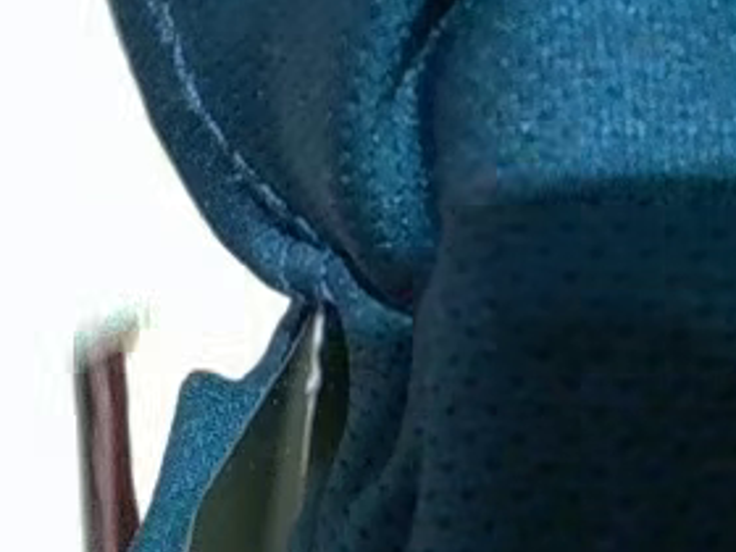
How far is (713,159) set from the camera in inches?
2.54

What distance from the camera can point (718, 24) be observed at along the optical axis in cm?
6.6

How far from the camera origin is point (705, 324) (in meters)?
0.064

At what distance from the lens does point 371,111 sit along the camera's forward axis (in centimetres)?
7.7

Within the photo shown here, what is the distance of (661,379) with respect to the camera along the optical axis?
6.4cm

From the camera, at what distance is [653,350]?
64 mm

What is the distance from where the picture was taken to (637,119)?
0.214ft
